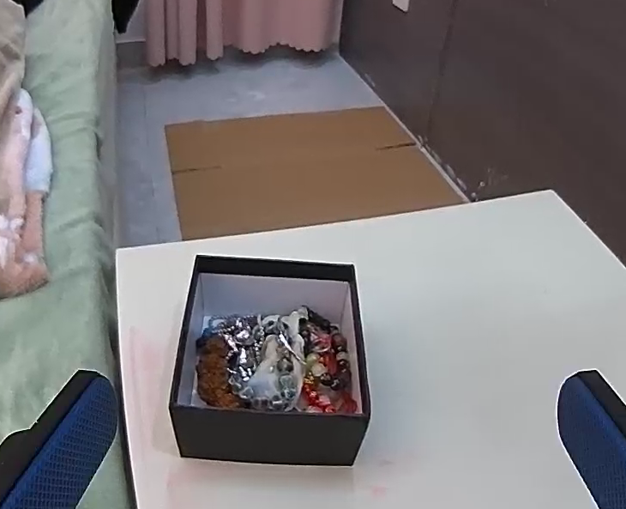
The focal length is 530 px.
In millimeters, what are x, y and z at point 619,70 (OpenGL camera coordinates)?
(522, 307, -751)

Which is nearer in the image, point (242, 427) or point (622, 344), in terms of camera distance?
point (242, 427)

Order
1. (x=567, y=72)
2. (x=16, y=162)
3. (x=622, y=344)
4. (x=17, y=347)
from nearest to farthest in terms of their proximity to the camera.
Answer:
(x=17, y=347), (x=622, y=344), (x=16, y=162), (x=567, y=72)

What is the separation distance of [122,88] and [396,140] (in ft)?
2.973

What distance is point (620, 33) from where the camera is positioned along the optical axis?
0.728m

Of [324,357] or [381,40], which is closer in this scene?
[324,357]

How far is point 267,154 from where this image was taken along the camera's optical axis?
4.478ft

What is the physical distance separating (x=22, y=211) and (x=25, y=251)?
0.057 m

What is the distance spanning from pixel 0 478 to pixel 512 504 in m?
0.296

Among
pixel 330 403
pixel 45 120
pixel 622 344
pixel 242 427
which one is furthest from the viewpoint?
pixel 45 120

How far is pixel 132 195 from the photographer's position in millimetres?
1200

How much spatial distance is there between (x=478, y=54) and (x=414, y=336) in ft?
3.157

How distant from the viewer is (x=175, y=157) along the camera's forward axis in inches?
52.13

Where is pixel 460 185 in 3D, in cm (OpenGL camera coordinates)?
(37.7, 17.2, -130.1)

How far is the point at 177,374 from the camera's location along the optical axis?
0.899ft

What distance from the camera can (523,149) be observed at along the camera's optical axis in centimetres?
104.6

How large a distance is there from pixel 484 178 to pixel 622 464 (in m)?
1.202

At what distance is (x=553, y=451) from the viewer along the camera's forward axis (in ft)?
1.015

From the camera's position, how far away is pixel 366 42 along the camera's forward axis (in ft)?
5.519

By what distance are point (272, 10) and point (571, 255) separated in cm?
153.0

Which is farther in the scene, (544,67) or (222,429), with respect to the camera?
(544,67)

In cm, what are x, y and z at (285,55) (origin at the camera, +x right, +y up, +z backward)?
(-10.5, 74.0, -187.3)

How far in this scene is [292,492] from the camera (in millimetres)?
285
